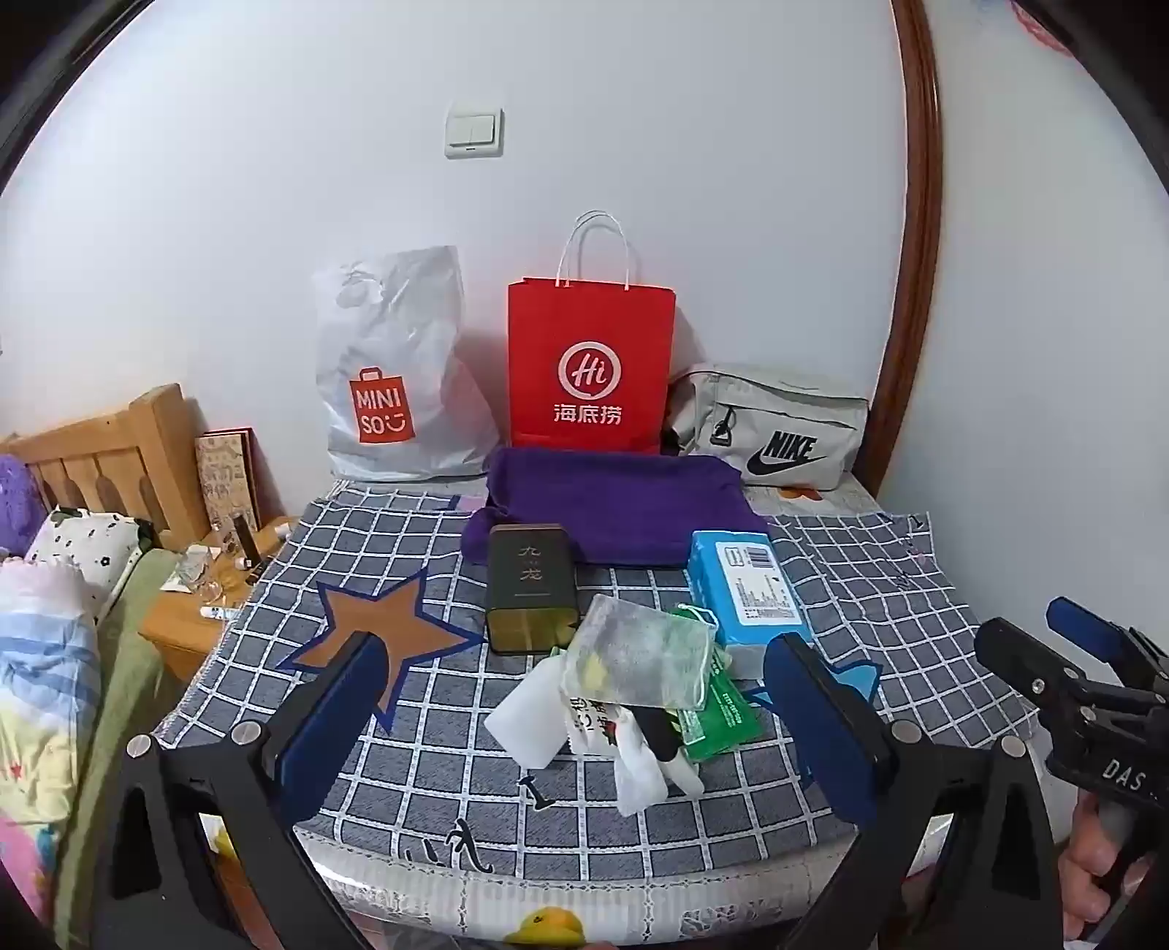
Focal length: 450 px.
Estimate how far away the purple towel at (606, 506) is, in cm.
58.2
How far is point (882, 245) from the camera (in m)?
0.590
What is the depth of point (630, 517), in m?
0.581
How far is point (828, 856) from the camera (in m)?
0.224
